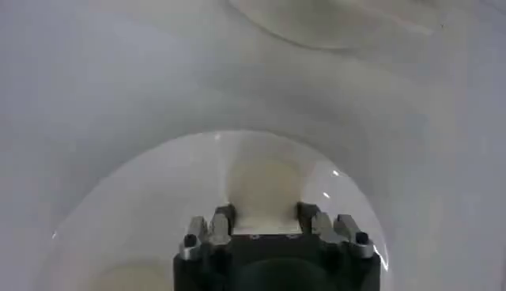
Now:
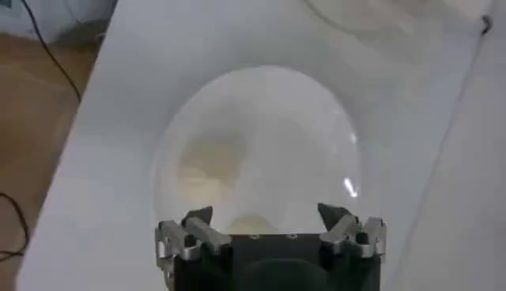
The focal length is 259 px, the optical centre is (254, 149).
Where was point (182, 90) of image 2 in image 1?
[74, 192]
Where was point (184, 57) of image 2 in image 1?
[72, 142]
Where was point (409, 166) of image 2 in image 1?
[471, 228]
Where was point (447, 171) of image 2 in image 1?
out of view
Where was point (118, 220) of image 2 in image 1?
out of view
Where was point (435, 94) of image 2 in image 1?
[487, 113]
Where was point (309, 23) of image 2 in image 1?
[265, 53]
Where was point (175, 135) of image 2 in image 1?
[63, 270]
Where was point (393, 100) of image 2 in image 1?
[422, 136]
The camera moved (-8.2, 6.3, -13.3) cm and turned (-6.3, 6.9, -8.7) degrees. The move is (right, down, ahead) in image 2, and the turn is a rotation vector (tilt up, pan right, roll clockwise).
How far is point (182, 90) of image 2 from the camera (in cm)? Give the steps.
In image 1: (74, 192)
Lens distortion: small
Corrected for the turn = (74, 192) rotated by (6.3, -6.9, 8.7) degrees = (22, 133)
Shift in x = 22 - 182 = -160 px
Pixels from centre = 22 - 254 = -232 px
Depth = (focal length * move right - pixels from centre * move ahead) / shift = (259 * (-8.2) - (-232) * (-13.3)) / (-160) = (-2123.8 - 3085.6) / (-160) = -5209.4 / (-160) = 32.6 cm
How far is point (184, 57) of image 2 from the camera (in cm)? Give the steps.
In image 1: (72, 142)
Lens distortion: small
Corrected for the turn = (72, 142) rotated by (6.3, -6.9, 8.7) degrees = (23, 78)
Shift in x = 23 - 184 = -161 px
Pixels from centre = 23 - 254 = -231 px
Depth = (focal length * move right - pixels from centre * move ahead) / shift = (259 * (-8.2) - (-231) * (-13.3)) / (-161) = (-2123.8 - 3072.3) / (-161) = -5196.1 / (-161) = 32.3 cm
